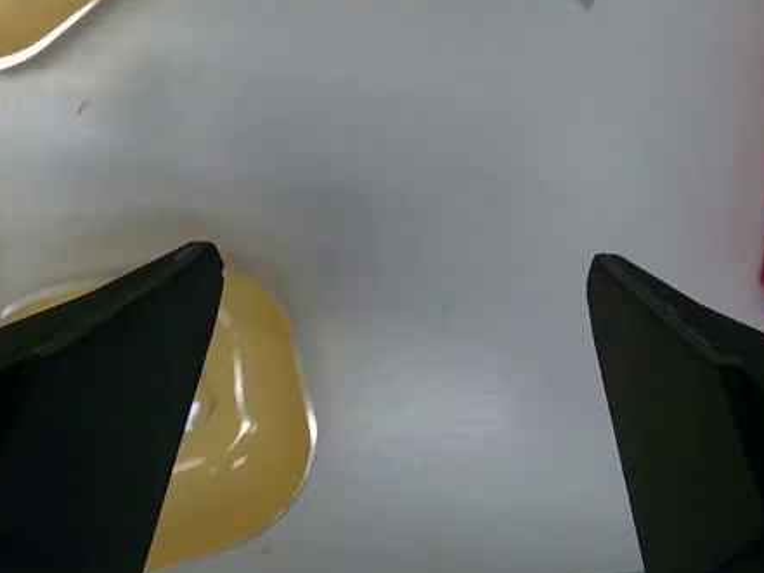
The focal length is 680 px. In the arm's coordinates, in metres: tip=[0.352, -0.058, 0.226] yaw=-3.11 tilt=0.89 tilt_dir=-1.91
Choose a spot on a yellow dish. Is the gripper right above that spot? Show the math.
Yellow dish: pixel (246, 407)
Spot straight below the gripper: (246, 191)
Offset right in the picture ≈ -0.002 m
Offset up in the picture ≈ -0.113 m
Picture right, in the arm's axes = (cos(yaw), sin(yaw)) = (cos(-3.11), sin(-3.11)) = (-1.000, -0.032)
Picture up, in the arm's axes = (-sin(yaw), cos(yaw)) = (0.032, -1.000)
Move = offset right · picture right + offset up · picture up = -0.002 · (-1.000, -0.032) + (-0.113) · (0.032, -1.000) = (-0.002, 0.113) m
New position = tip + move = (0.352, -0.058) + (-0.002, 0.113) = (0.350, 0.055) m
Length of the move = √((-0.002)² + 0.113²) = 0.113 m
Lined up (within 0.02 m)? 0.113 ≥ 0.02, so no
